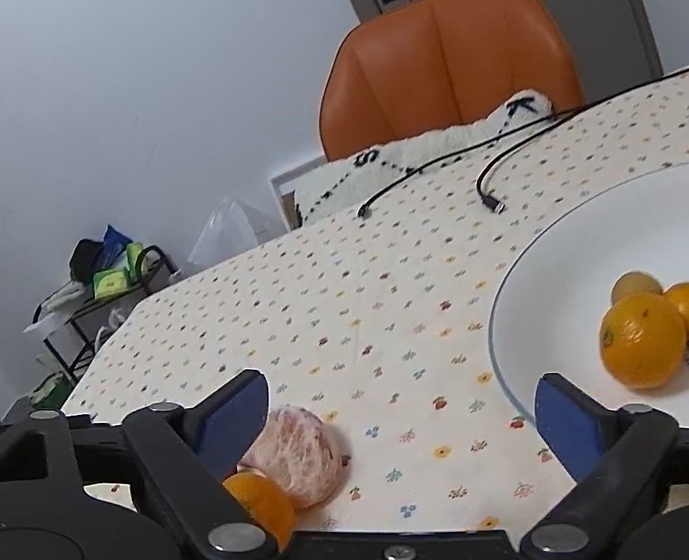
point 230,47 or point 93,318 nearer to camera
It's point 230,47.
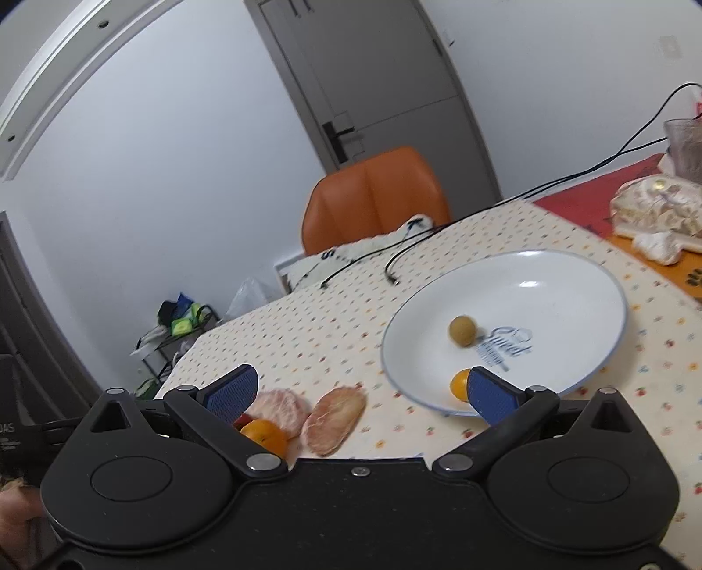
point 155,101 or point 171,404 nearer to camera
It's point 171,404.
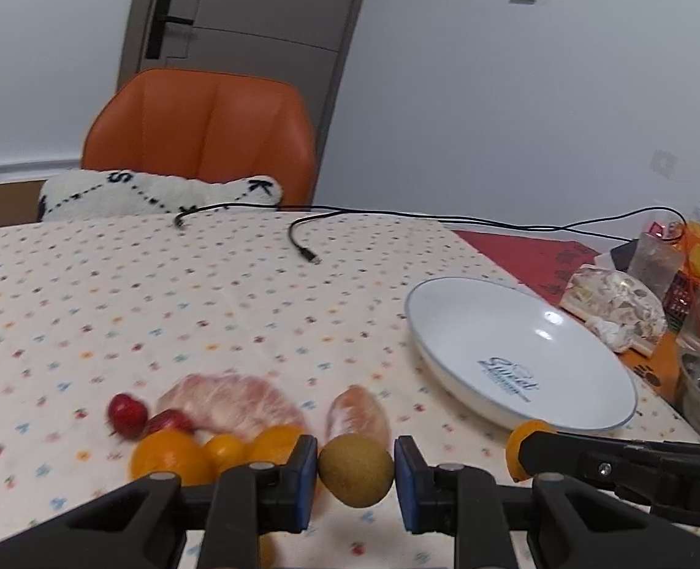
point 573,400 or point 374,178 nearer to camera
It's point 573,400.
